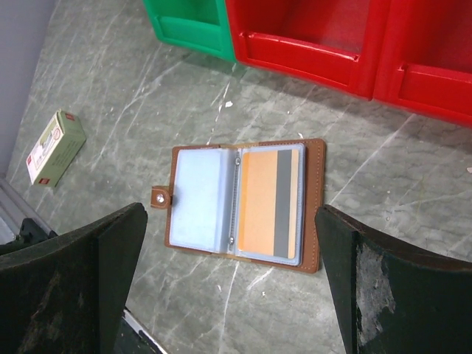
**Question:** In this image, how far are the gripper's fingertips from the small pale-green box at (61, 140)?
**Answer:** 0.371 m

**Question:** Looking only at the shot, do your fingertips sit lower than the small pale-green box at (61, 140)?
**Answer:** yes

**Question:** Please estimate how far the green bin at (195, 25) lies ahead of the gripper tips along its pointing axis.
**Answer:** 0.189 m

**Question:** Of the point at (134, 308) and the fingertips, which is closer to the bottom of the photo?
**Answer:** the point at (134, 308)

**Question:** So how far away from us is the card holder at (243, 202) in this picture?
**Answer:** 0.253 m

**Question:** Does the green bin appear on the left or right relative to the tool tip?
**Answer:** left

